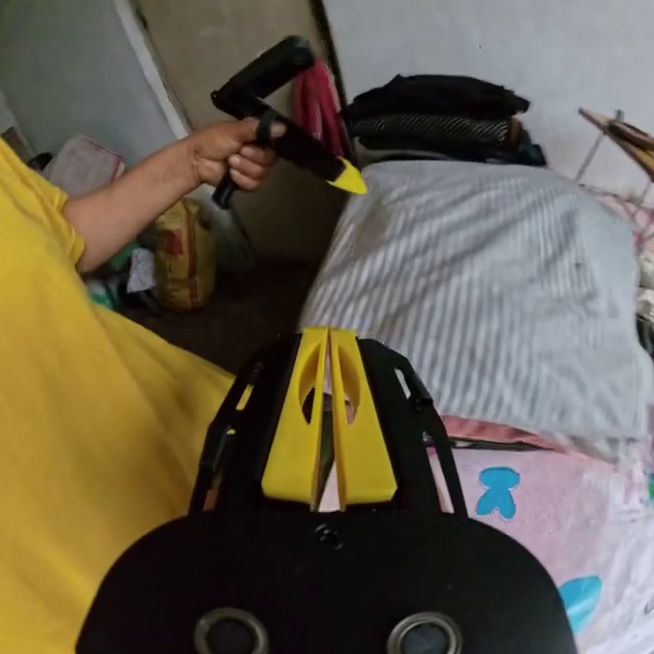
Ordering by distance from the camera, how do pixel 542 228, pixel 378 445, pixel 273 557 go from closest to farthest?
pixel 273 557 < pixel 378 445 < pixel 542 228

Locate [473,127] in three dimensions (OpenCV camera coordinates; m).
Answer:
(0.377, -0.507, 0.520)

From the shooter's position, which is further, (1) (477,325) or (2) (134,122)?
(2) (134,122)

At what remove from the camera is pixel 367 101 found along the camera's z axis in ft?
1.984

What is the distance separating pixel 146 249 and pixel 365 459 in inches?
69.73

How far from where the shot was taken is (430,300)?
218mm

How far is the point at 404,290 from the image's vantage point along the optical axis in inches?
9.11

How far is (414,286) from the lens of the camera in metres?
0.230

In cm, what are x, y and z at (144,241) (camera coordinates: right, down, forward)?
(-107.3, -50.4, 133.5)

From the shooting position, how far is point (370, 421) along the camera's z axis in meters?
0.075

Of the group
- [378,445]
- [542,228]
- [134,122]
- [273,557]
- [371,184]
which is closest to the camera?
[273,557]

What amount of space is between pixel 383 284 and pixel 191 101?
1574 millimetres

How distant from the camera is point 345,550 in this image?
0.137ft

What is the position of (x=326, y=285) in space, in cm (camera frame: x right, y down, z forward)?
(0.0, -4.1, 26.9)

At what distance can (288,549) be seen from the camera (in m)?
0.042

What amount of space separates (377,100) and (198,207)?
1208 millimetres

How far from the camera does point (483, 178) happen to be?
0.288 meters

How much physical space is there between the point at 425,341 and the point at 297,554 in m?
0.184

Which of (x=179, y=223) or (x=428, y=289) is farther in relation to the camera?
(x=179, y=223)

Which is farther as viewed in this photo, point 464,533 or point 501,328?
point 501,328

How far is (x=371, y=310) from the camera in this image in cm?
23.2

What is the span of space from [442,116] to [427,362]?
70.1 cm

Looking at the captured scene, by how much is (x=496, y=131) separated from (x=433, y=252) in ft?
1.930
